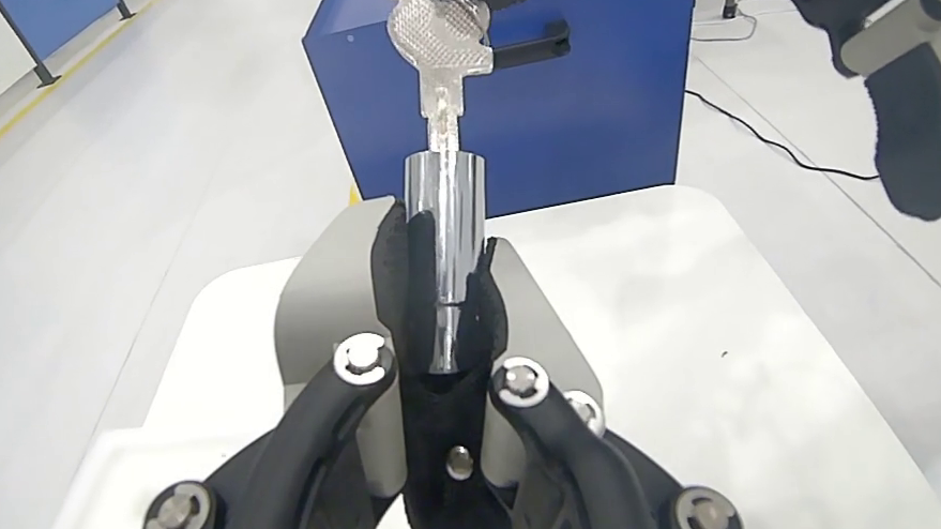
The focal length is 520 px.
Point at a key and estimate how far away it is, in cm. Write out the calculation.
Position in the image: (438, 34)
Endpoints: (411, 63), (492, 56)
Apparent size = √((492 - 411)² + (63 - 56)²) = 81 px
True size ≈ 2.1 cm
Distance = focal length × true size / apparent size = 520 × 2.1 / 81 = 13.5 cm
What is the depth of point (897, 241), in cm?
119.1
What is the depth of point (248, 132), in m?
2.308
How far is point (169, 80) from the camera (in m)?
3.057
